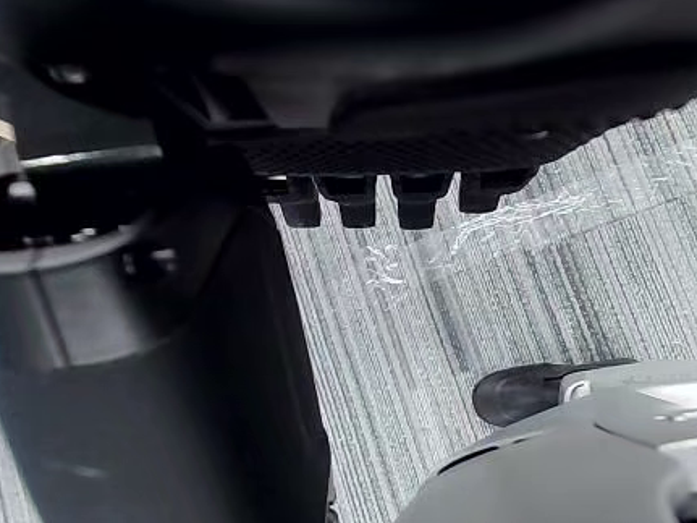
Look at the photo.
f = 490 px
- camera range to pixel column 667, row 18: 5 cm
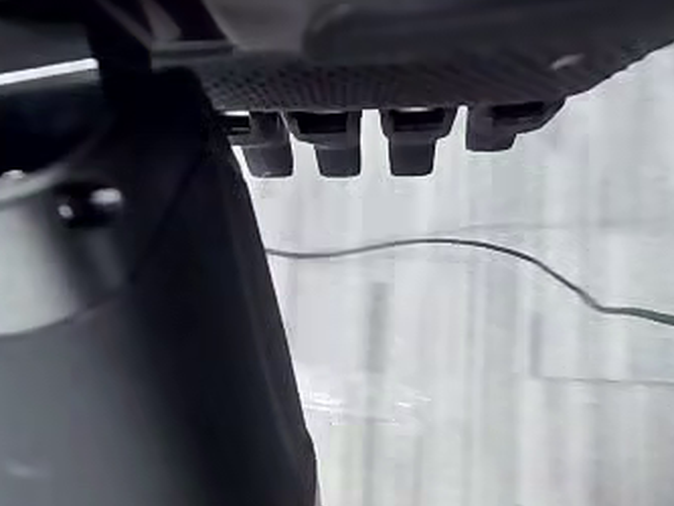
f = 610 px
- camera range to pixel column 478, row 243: 75 cm
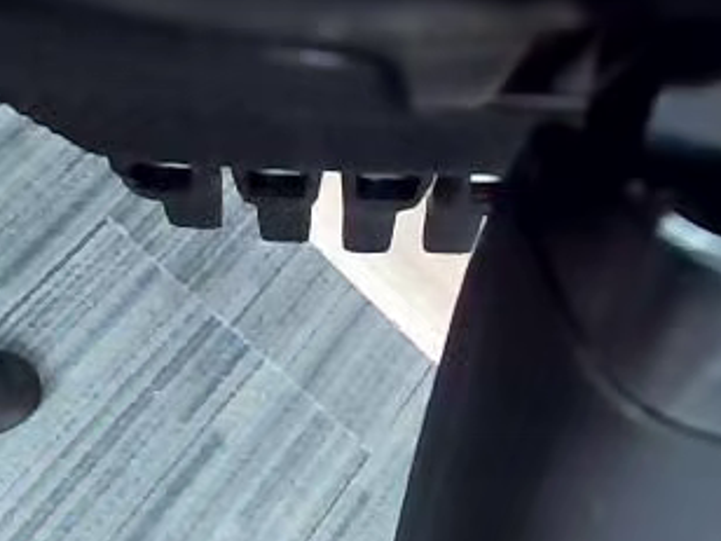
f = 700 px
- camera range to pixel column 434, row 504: 7 cm
